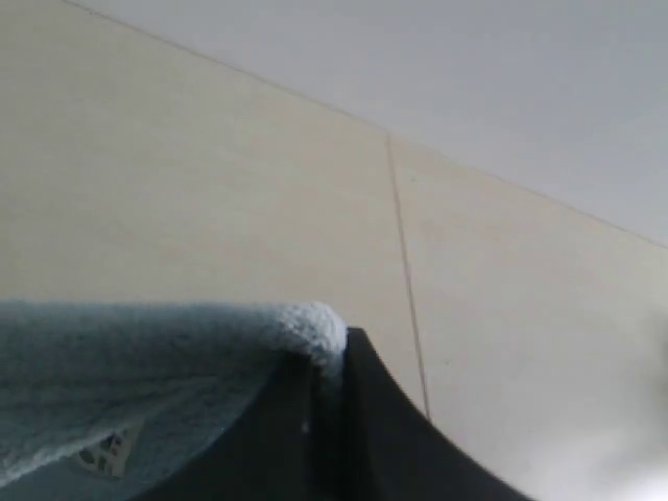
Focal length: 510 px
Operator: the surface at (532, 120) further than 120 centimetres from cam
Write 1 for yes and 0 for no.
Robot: 0
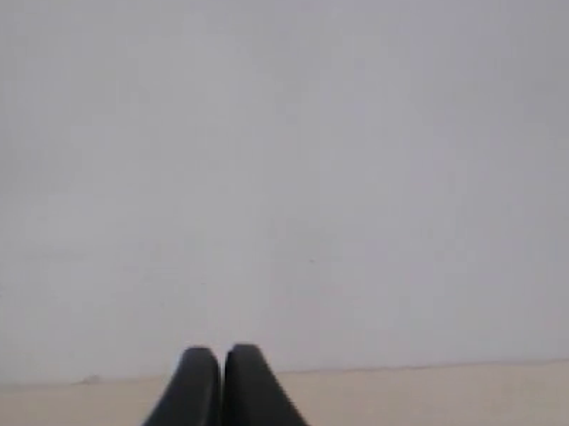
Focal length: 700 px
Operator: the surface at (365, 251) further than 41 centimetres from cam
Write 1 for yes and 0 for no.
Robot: 1
